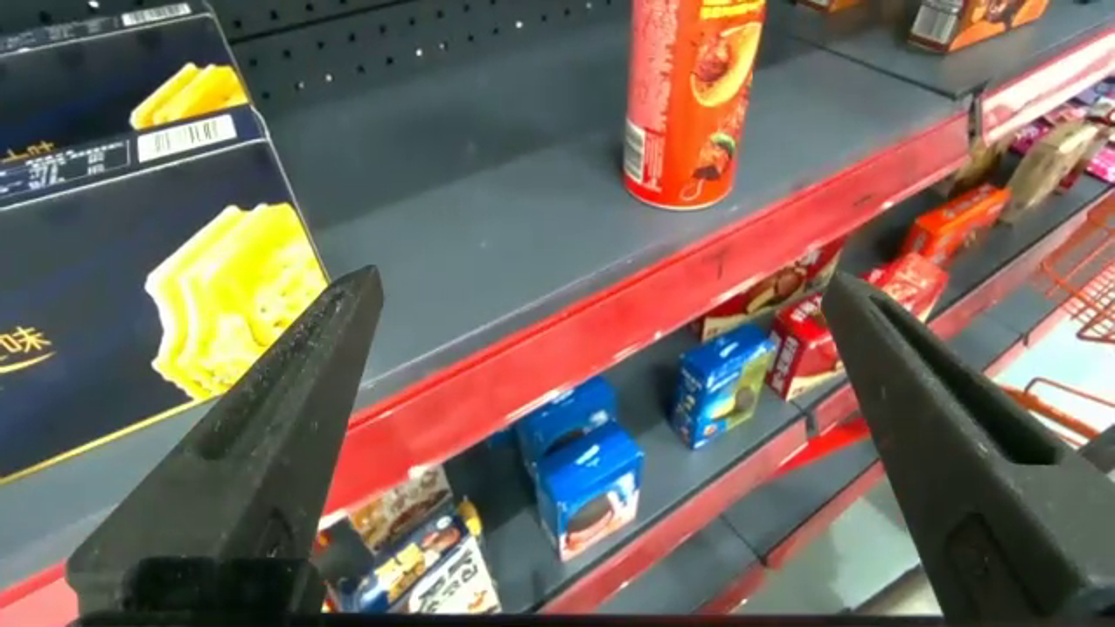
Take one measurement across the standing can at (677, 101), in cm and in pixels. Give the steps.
True size ≈ 6.2 cm
Edges: (628, 99), (746, 106)
Apparent size = √((746 - 628)² + (106 - 99)²) = 118 px
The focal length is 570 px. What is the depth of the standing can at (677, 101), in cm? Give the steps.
Distance from the camera = focal length · true size / apparent size = 570 · 6.2 / 118 = 29.9 cm
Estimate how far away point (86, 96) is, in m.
0.270
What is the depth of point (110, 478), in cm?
21.7
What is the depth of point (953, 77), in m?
0.439
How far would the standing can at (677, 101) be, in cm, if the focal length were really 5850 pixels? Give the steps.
Distance from the camera = focal length · true size / apparent size = 5850 · 6.2 / 118 = 307.4 cm
